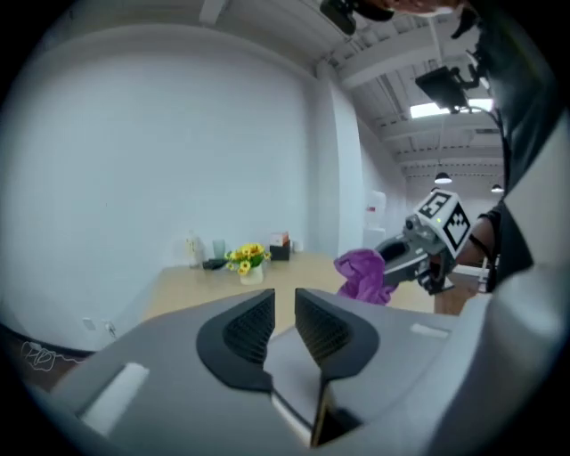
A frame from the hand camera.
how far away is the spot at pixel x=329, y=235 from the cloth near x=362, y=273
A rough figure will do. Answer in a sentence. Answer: Between the cloth near x=362, y=273 and the spot at pixel x=329, y=235, the distance is 114 centimetres.
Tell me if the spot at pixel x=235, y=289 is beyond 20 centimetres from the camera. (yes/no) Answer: yes
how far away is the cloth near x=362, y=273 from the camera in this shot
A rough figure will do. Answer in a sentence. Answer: From where the picture was taken, the cloth near x=362, y=273 is about 16 centimetres away.
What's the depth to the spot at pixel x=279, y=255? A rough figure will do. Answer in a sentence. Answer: The spot at pixel x=279, y=255 is at a depth of 83 centimetres.
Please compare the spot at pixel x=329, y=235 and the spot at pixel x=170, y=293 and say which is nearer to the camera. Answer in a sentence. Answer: Looking at the spot at pixel x=329, y=235 and the spot at pixel x=170, y=293, the camera sits closer to the spot at pixel x=170, y=293.
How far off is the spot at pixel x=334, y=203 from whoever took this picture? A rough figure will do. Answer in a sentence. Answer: The spot at pixel x=334, y=203 lies at roughly 120 centimetres from the camera.
